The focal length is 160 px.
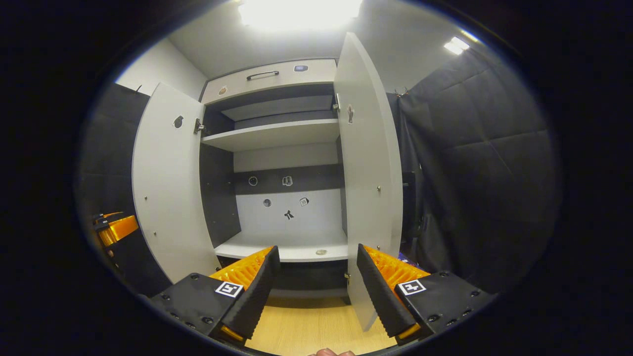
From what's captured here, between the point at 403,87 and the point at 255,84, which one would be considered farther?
the point at 403,87

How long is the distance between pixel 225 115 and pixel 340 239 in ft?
2.515

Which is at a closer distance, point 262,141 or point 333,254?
point 333,254

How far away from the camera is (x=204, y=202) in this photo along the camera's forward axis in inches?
17.73

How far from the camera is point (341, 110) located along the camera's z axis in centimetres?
37.5

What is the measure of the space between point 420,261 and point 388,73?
1722 millimetres

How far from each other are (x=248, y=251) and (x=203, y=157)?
412 mm

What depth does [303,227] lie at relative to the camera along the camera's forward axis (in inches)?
27.85

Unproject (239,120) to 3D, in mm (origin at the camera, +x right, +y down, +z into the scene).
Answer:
(-380, -331, 645)

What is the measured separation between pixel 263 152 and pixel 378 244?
65.7 cm

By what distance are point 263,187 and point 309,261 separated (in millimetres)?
429

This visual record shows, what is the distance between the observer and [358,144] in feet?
0.909

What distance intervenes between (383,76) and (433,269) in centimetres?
171.3

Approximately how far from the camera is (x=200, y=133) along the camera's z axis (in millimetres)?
411

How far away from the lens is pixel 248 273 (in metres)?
0.091

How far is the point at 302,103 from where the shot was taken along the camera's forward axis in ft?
1.812

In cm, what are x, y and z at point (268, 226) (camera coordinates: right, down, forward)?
(-23.3, 24.4, 69.8)

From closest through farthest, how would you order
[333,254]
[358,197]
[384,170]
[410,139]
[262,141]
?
[384,170] → [358,197] → [333,254] → [262,141] → [410,139]

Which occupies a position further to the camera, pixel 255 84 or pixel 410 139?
pixel 410 139

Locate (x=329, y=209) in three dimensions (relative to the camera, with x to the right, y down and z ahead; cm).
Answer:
(5.1, 14.5, 70.9)

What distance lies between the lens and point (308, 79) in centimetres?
39.4

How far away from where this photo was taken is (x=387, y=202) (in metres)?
0.178

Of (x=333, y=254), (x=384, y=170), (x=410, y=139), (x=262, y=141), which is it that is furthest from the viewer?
(x=410, y=139)
